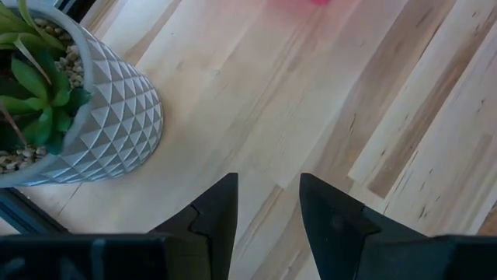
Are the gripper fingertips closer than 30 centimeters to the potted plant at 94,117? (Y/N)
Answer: Y
